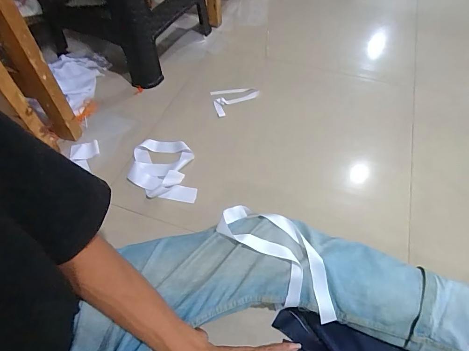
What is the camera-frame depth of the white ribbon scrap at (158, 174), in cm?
68.9
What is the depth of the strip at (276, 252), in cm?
48.2
